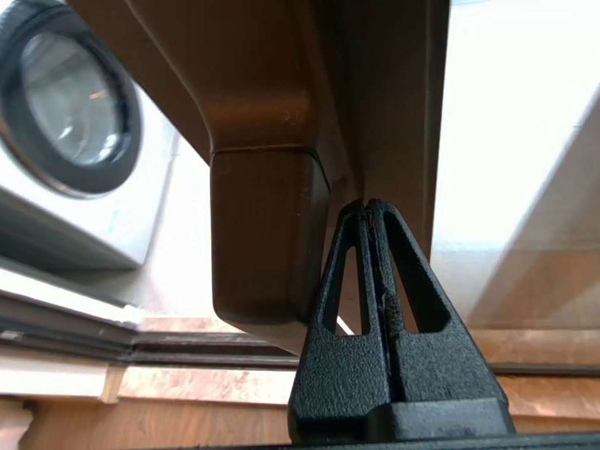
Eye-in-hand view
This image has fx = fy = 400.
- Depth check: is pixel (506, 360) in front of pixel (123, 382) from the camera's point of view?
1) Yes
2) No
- 1) Yes
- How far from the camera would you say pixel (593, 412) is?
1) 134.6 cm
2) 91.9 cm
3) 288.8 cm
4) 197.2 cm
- 2) 91.9 cm
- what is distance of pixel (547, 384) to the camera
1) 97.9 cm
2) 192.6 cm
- 1) 97.9 cm
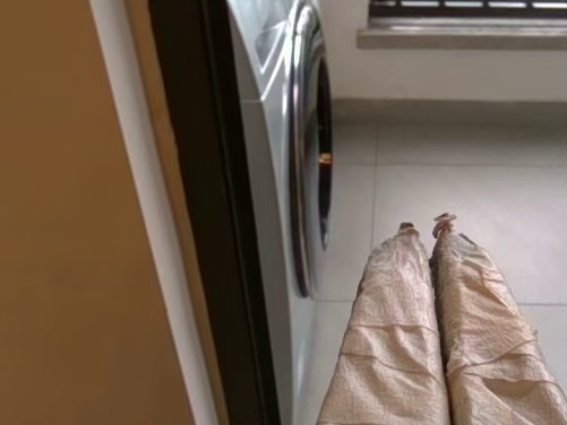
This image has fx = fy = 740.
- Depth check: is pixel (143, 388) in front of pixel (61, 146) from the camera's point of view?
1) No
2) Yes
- 1) No
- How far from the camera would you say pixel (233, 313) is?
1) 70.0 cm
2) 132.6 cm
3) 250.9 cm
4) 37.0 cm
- 1) 70.0 cm
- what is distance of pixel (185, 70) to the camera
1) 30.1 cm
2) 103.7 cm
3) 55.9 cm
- 3) 55.9 cm
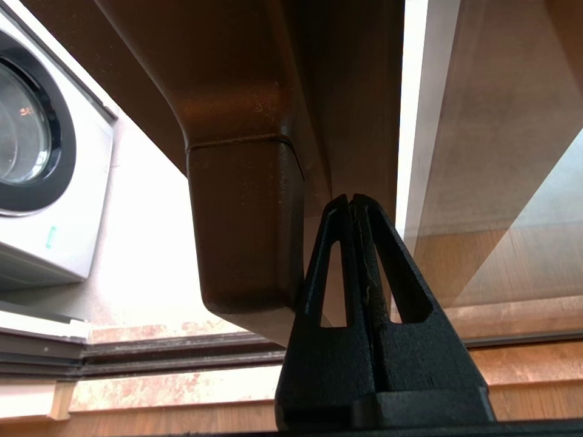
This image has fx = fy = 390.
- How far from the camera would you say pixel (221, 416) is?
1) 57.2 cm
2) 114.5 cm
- 2) 114.5 cm
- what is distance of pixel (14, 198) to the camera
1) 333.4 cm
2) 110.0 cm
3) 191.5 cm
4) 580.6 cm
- 2) 110.0 cm
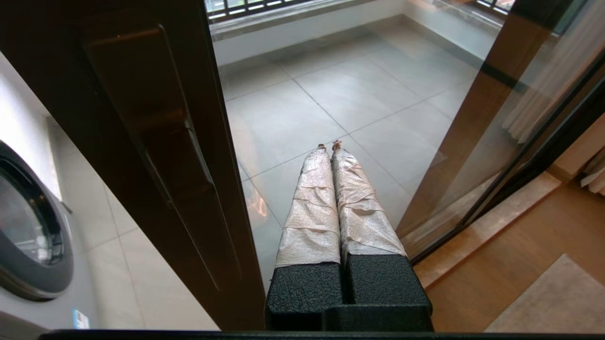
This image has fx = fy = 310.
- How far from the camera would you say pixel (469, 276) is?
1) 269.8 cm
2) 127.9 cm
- 2) 127.9 cm
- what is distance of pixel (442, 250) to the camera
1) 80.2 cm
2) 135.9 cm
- 2) 135.9 cm
